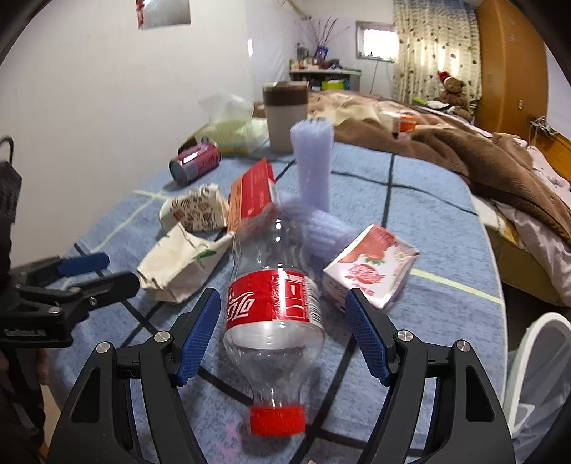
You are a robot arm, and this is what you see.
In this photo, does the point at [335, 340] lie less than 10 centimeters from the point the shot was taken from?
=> No
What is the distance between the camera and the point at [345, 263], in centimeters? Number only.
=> 15.1
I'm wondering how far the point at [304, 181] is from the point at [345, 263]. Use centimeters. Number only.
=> 8.8
